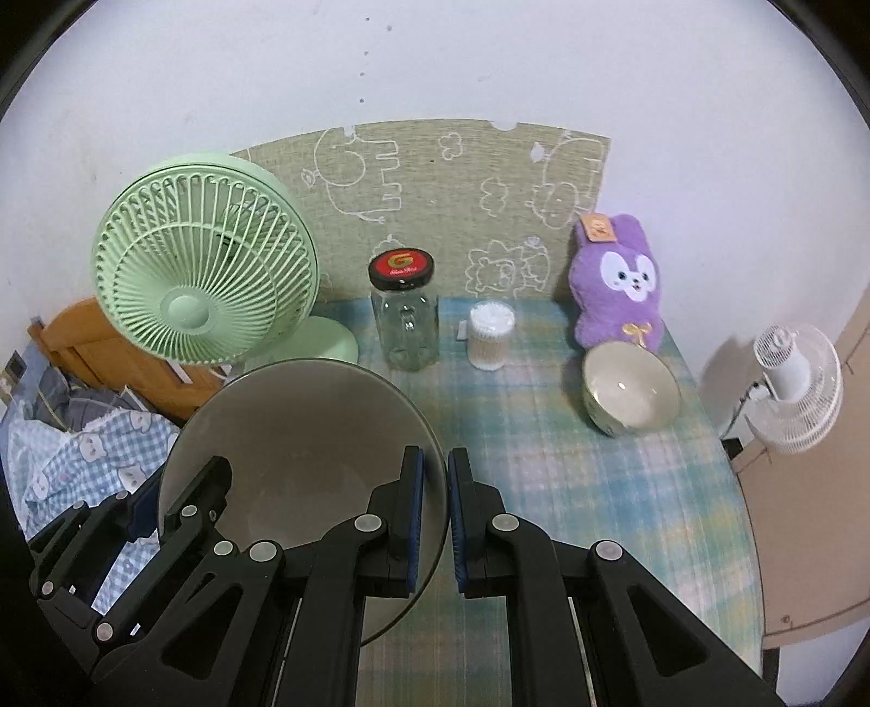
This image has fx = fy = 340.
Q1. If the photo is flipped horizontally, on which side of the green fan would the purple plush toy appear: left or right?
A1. left

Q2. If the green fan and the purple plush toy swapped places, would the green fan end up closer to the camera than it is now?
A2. no

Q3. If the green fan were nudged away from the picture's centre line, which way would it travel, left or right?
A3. left

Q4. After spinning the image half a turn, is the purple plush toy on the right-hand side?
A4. no

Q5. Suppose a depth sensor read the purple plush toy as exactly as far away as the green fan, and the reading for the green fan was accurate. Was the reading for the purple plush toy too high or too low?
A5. too low

